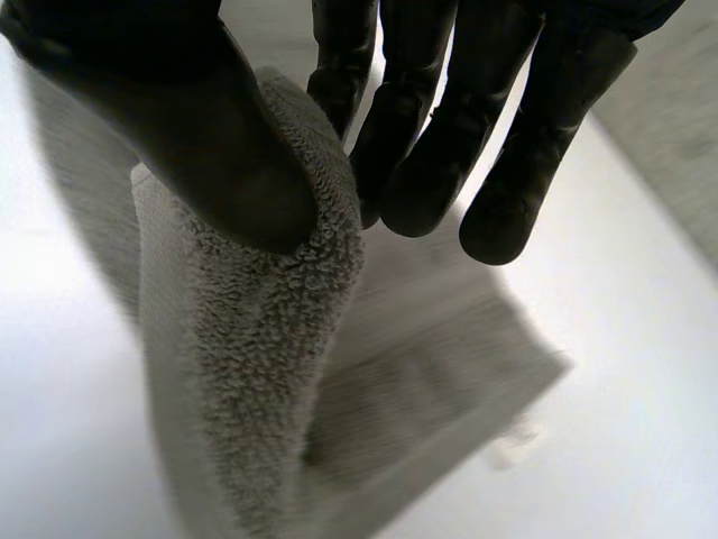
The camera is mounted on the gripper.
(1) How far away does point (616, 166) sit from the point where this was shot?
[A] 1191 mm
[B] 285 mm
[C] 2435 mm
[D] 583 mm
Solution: D
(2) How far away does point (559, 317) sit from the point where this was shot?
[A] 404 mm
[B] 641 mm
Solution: A
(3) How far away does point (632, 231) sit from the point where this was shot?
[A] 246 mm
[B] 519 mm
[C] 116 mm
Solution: B
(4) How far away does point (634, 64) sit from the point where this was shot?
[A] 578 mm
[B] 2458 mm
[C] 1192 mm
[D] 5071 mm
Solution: A
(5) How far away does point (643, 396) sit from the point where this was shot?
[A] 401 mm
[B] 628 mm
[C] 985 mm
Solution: A
